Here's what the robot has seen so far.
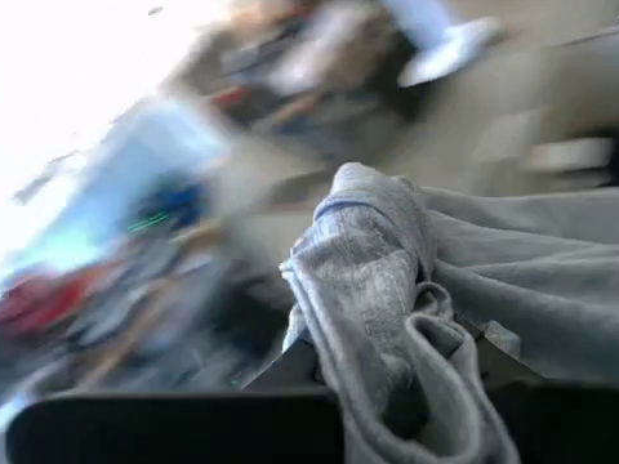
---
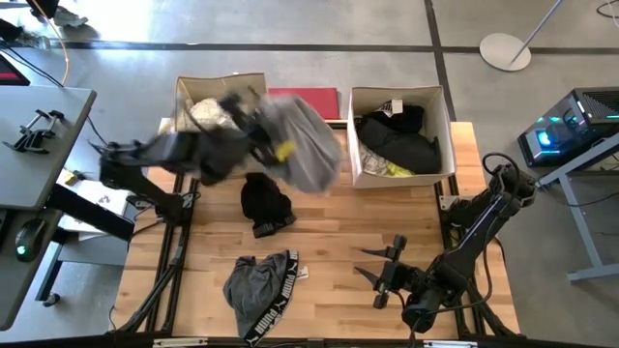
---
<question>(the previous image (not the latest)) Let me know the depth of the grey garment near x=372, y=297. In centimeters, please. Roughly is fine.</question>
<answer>10</answer>
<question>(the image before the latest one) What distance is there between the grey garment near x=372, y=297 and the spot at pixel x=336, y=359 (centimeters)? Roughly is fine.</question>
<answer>3</answer>
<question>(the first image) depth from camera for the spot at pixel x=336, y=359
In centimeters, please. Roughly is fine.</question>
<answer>7</answer>
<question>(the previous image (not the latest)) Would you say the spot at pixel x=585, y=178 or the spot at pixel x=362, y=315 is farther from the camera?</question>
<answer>spot at pixel x=585, y=178</answer>
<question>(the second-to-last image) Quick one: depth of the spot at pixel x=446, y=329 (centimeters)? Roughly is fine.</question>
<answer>8</answer>
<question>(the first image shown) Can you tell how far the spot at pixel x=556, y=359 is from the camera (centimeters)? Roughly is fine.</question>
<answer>14</answer>
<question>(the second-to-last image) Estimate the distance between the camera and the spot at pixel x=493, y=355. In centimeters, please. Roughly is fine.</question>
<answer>7</answer>
